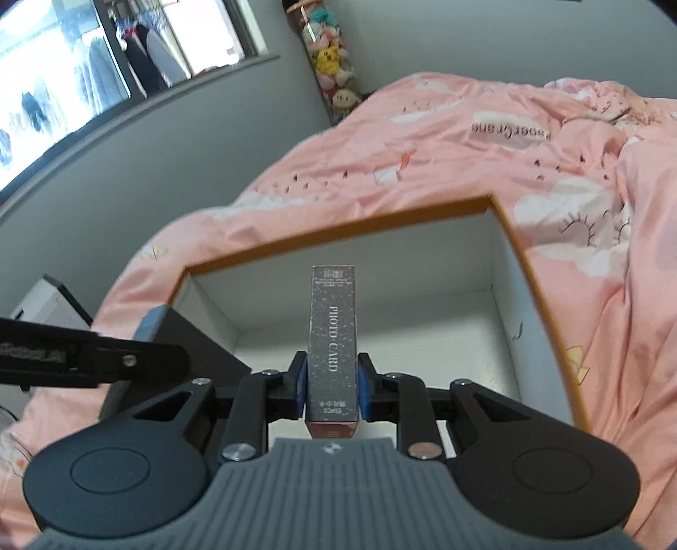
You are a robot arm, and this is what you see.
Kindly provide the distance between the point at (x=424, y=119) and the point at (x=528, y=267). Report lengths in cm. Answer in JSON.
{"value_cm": 60.6}

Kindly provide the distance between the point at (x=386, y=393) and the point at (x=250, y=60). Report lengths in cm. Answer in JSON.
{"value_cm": 203.5}

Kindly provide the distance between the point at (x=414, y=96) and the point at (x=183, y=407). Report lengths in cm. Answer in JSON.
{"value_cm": 108.6}

